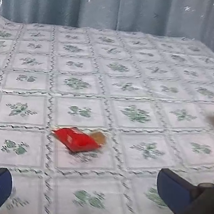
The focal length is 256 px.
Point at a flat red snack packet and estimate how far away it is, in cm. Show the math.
Location: (78, 139)
Opposite edges: (57, 139), (106, 141)
Span in pixels = sqrt((106 - 57)^2 + (141 - 139)^2) = 49 px
Actual span ≈ 7.2 cm
Depth = focal length * actual span / span in pixels = 256 * 7.2 / 49 = 37.6 cm
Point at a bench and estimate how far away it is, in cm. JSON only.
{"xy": [30, 85], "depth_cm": 47.8}
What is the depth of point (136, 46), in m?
0.72
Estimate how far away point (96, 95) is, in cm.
48.2
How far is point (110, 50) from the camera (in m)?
0.66
